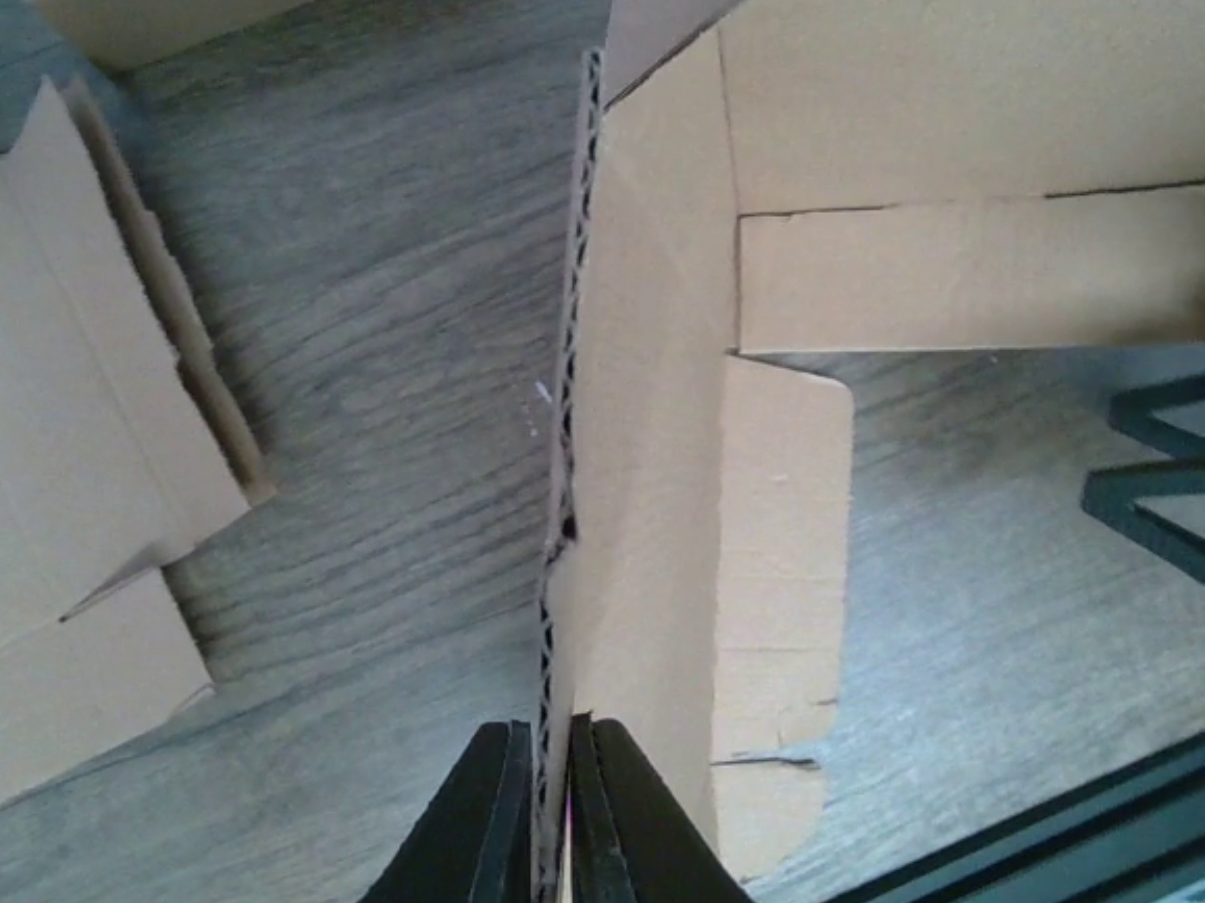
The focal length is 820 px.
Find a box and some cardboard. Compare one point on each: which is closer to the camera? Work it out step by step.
Box: pixel (50, 462), depth ≈ 33.7 cm
Cardboard: pixel (130, 15), depth ≈ 30.5 cm
Depths: 30.5 < 33.7
Closer: cardboard
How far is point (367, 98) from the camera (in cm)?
34.5
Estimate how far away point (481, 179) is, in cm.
34.9
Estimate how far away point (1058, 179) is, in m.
0.304
